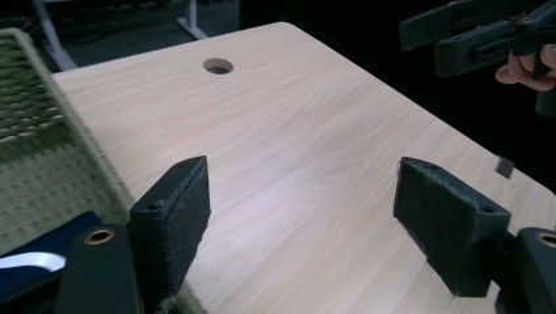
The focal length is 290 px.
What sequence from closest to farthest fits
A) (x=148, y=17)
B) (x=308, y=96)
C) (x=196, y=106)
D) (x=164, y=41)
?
1. (x=196, y=106)
2. (x=308, y=96)
3. (x=164, y=41)
4. (x=148, y=17)

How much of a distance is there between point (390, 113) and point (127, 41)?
1.746 m

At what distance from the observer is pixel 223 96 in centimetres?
42.8

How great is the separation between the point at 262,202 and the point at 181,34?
1.862 meters

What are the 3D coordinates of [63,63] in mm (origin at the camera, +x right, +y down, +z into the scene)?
(-1047, -459, 1377)

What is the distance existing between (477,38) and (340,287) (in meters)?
0.232

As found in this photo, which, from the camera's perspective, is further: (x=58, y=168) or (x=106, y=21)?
(x=106, y=21)

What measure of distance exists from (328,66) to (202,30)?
5.508 ft

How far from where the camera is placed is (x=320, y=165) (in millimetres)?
374

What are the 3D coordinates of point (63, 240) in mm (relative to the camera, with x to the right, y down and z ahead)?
(-156, 60, 205)

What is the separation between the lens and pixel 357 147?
0.413 m

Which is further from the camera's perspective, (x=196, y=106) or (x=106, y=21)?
(x=106, y=21)

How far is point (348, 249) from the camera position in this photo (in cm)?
30.3

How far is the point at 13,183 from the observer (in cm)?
27.3

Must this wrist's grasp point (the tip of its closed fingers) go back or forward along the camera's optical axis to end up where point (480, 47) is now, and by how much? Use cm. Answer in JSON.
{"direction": "forward", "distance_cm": 6.1}

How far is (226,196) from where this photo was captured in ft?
1.034

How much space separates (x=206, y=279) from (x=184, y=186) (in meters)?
0.208

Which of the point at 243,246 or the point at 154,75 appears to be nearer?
the point at 243,246

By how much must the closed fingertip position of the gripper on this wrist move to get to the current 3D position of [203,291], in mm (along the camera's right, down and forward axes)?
(-75, 110, 135)

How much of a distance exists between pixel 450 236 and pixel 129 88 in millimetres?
429

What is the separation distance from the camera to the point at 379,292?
278mm

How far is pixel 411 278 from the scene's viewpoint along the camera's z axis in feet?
0.966

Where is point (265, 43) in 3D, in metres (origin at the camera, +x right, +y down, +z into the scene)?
(-0.025, -0.224, 0.560)

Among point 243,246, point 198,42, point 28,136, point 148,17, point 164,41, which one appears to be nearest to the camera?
point 243,246

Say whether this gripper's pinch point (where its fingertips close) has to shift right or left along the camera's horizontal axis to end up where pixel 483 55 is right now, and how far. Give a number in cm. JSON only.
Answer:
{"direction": "right", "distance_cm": 11.8}

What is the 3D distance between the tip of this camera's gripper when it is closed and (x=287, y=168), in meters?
0.247

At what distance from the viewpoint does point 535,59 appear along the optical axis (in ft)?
0.703
